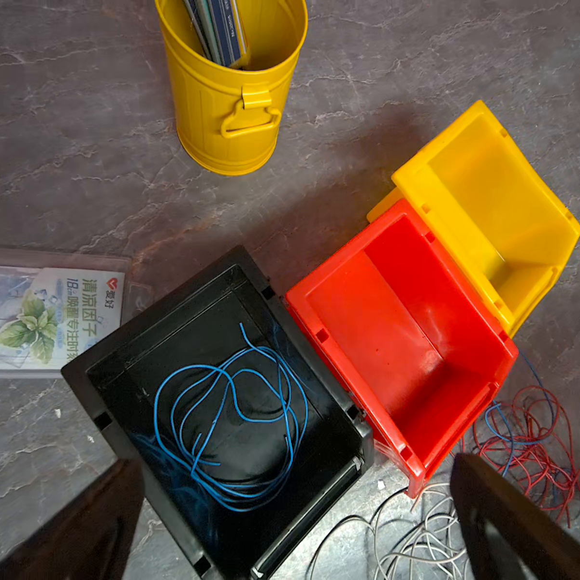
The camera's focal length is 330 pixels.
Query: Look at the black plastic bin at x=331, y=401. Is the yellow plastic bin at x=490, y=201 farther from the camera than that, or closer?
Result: Farther
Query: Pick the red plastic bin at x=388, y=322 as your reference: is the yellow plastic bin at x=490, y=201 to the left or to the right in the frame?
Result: Right
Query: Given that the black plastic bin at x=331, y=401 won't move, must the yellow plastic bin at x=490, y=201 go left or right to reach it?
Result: Left
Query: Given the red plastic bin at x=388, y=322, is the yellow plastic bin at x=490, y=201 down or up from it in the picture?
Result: Up
